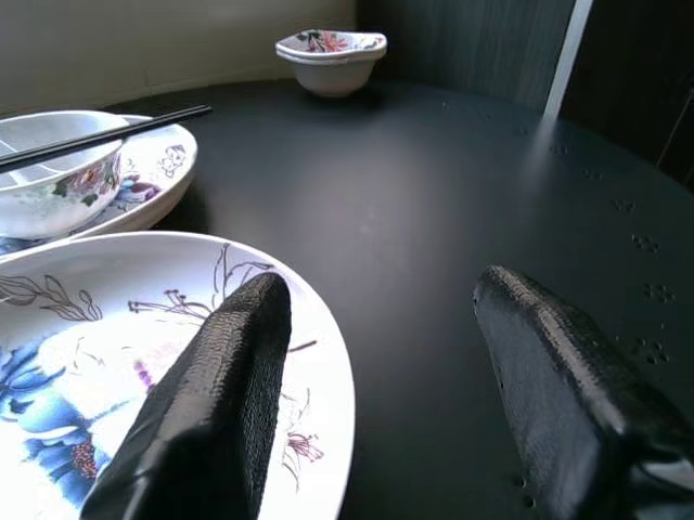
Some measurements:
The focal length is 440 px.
Give me the depth of the small bowl near (54, 183). Answer in a sentence.
The depth is 24.1 cm.

Please report the distance between the lens and point (158, 347). Answer in a sentence.
It's roughly 19.1 cm from the lens.

Point (310, 102) or point (555, 249), which one's closer? Answer in a sentence.
That would be point (555, 249).

